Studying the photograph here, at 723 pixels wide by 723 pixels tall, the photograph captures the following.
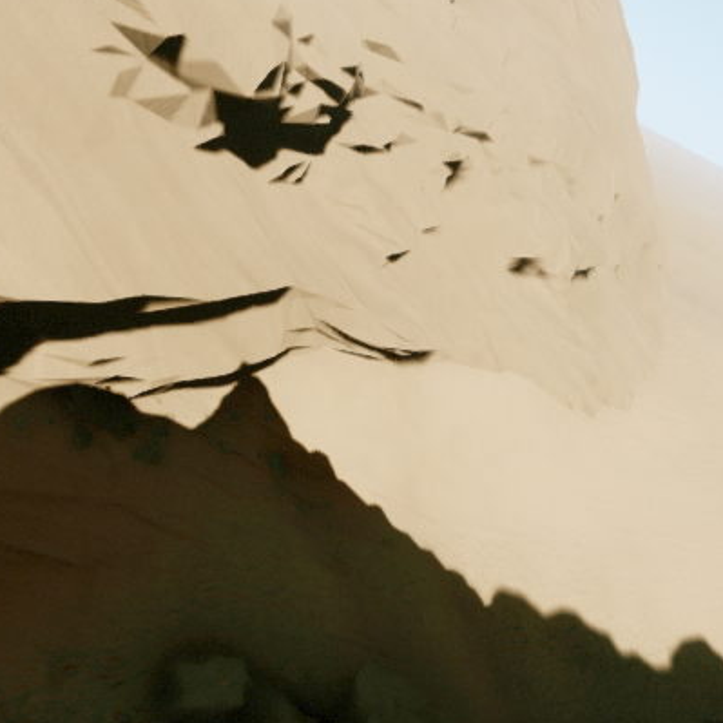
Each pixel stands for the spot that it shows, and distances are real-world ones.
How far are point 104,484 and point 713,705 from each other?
23.0 meters

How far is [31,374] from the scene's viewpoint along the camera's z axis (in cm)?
1394

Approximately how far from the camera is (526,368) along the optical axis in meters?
24.5

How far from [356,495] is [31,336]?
10.2m

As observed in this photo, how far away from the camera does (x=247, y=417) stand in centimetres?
1804

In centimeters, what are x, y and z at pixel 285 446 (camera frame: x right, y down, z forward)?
(-229, 276, 1847)

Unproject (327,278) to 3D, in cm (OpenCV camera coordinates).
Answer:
(-93, -243, 1856)

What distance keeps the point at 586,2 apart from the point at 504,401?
19.9 m

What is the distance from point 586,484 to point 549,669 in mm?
9205

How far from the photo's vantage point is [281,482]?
58.0 ft

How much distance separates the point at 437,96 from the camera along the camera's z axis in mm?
19554

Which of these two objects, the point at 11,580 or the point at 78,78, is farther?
the point at 78,78

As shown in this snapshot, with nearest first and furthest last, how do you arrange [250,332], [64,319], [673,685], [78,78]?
1. [78,78]
2. [64,319]
3. [250,332]
4. [673,685]

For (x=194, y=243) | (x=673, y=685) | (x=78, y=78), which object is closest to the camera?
(x=78, y=78)

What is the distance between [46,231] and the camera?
1159cm

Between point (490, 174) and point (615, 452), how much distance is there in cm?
1446

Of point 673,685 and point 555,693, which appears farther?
point 673,685

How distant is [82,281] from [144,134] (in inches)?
148

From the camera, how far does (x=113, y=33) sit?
495 inches

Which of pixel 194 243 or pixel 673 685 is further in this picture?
pixel 673 685

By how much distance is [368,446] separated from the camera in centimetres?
2007

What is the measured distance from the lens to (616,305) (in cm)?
3219

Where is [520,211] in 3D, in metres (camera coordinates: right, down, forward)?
(6.37, -5.79, 23.09)
